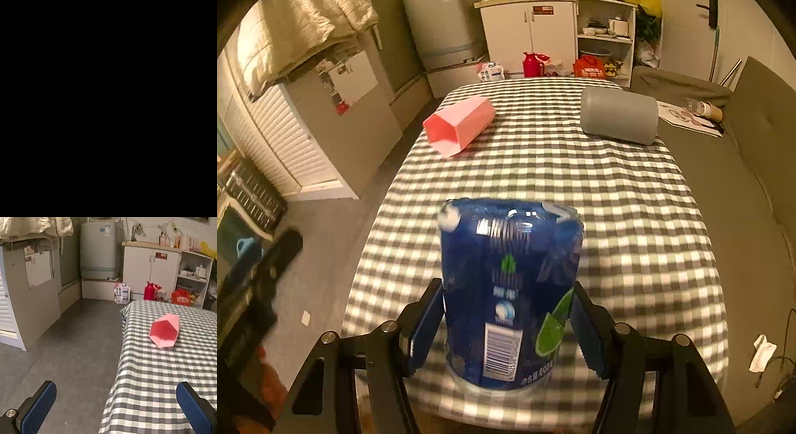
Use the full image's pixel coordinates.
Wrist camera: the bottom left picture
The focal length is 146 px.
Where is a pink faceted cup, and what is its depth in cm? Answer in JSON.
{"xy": [165, 329], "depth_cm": 32.8}
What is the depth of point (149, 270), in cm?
169.9
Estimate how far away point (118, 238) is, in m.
1.57
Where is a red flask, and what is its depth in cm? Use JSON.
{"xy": [150, 291], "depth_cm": 151.6}
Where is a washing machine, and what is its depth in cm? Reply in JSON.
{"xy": [100, 249], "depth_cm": 156.0}
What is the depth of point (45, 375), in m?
0.87
